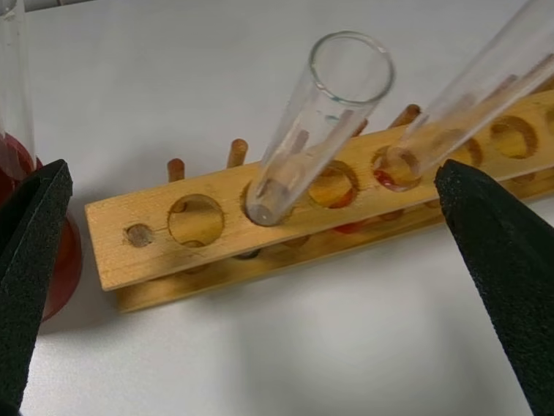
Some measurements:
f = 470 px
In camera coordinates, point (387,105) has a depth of 32.5 cm.
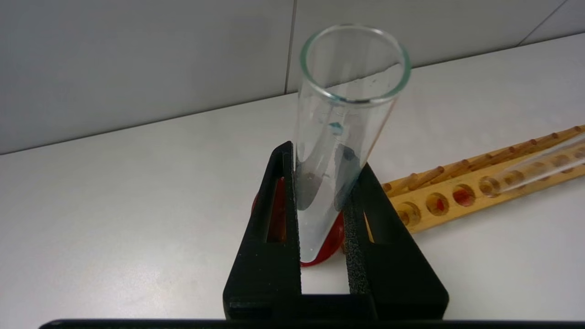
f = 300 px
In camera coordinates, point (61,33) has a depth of 23.4 cm.
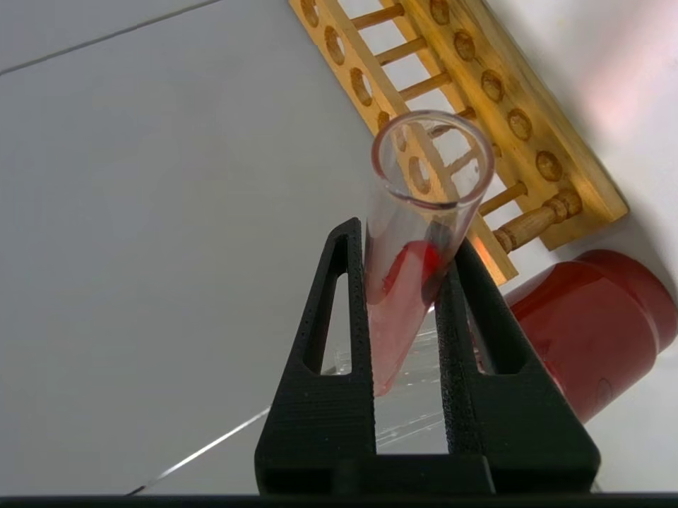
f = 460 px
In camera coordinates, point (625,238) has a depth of 24.9 cm.
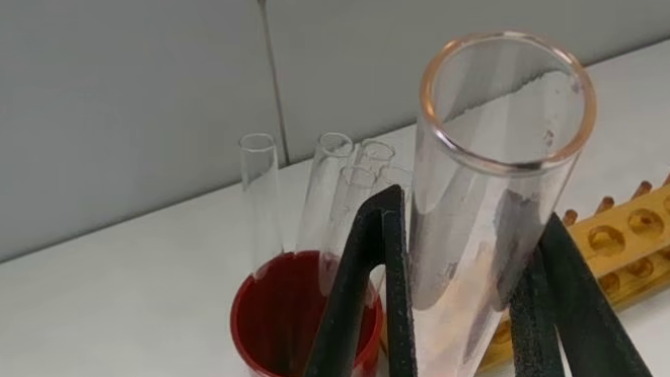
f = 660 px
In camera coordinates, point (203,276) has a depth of 47.6 cm.
